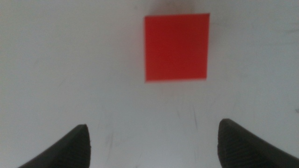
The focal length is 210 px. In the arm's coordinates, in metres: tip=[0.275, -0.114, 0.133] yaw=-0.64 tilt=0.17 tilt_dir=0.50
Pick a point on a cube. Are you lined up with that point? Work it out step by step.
Cube: pixel (177, 46)
Spot straight below the gripper: (146, 92)
Error right in the image ≈ 0.024 m
Error up in the image ≈ 0.049 m
Image right, in the arm's axes = (cos(yaw), sin(yaw)) = (cos(-0.64), sin(-0.64)) = (0.802, -0.597)
Image up, in the arm's axes = (-sin(yaw), cos(yaw)) = (0.597, 0.802)
Move = error right · image right + error up · image up = 0.024 · (0.802, -0.597) + 0.049 · (0.597, 0.802) = (0.049, 0.025) m
Target = tip + move = (0.275, -0.114) + (0.049, 0.025) = (0.324, -0.089) m
Distance to move = √(0.049² + 0.025²) = 0.055 m
Lined up (within 0.02 m)? 0.055 ≥ 0.02, so no
